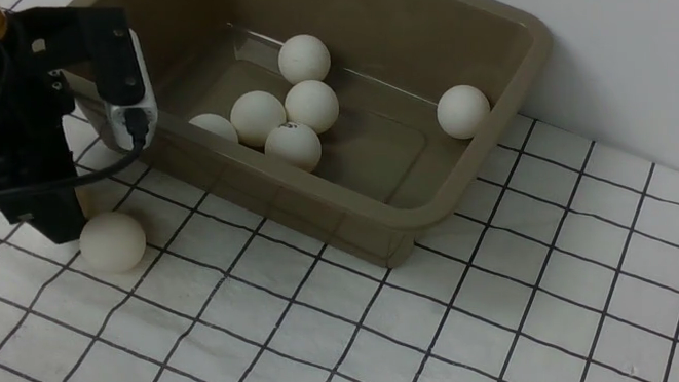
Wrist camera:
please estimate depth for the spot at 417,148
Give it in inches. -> 27.7 inches
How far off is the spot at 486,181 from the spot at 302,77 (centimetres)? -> 16.3 centimetres
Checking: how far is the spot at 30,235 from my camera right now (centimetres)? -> 63.8 centimetres
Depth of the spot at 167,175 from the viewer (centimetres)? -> 67.7 centimetres
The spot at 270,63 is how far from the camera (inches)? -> 30.0 inches
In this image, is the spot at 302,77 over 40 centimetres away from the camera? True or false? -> true
